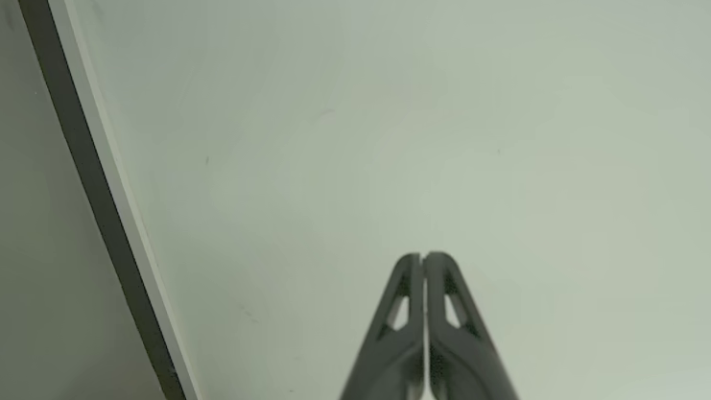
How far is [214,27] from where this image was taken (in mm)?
614

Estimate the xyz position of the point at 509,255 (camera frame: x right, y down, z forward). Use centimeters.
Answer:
(24.0, 8.7, 70.1)

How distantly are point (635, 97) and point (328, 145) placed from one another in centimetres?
41.1

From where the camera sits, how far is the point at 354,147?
65.8 cm

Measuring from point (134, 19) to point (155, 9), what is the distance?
0.032 meters

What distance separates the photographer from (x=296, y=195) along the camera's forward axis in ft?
2.309

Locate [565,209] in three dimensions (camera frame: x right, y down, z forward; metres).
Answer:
(0.308, 0.014, 0.652)

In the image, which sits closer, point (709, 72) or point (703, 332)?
point (709, 72)

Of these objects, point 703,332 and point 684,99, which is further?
point 703,332

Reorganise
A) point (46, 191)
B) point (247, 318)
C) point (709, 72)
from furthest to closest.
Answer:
point (247, 318) → point (46, 191) → point (709, 72)

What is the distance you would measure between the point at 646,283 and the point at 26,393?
90.3 cm

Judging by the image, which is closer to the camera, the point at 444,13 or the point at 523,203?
the point at 444,13

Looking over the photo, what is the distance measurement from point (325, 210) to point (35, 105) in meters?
0.404

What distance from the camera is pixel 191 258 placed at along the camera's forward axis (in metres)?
0.783

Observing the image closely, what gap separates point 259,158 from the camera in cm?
68.7

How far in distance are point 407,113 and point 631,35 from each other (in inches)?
11.52

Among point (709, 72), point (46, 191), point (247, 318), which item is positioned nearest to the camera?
point (709, 72)

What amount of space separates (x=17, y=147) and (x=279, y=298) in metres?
0.412

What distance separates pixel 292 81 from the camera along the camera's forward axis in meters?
0.629

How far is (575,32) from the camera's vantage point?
55.0cm

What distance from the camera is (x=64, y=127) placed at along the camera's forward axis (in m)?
0.703

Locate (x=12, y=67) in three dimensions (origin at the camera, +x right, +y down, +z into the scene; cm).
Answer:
(-42.4, -16.4, 63.1)

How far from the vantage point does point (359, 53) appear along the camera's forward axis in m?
0.601
